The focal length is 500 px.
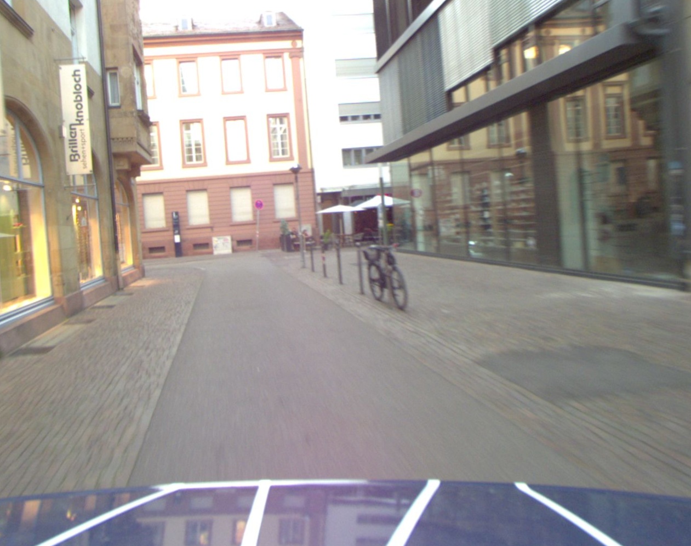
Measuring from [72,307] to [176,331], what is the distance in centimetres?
259

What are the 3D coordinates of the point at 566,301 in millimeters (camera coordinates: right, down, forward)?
(3582, 439, 9266)

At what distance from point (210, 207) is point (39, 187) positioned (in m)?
22.1

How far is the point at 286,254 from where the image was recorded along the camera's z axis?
2722cm

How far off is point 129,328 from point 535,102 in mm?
9360

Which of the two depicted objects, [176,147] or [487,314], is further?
[176,147]

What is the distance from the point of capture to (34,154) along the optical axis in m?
7.90

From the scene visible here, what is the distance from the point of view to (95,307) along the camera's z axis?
1049 centimetres

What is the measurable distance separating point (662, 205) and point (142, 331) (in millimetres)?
8710

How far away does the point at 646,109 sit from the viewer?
857 cm

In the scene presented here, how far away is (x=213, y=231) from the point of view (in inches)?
1182

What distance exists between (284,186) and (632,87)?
2358 centimetres

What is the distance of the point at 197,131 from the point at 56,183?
22435mm

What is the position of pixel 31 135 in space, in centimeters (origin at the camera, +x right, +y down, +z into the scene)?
(-541, -233, 759)

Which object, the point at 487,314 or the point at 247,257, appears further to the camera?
the point at 247,257

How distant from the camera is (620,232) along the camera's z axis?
11.2 meters

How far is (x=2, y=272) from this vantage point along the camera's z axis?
807 cm

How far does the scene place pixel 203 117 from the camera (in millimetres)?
29212

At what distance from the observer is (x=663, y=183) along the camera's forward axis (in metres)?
8.77

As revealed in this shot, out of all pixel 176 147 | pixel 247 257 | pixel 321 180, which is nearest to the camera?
pixel 247 257

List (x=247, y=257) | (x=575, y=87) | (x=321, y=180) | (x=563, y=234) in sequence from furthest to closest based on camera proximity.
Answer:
(x=321, y=180), (x=247, y=257), (x=563, y=234), (x=575, y=87)

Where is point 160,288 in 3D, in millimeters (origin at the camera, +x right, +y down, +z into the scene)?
(-5631, 454, 14220)

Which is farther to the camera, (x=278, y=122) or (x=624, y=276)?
(x=278, y=122)
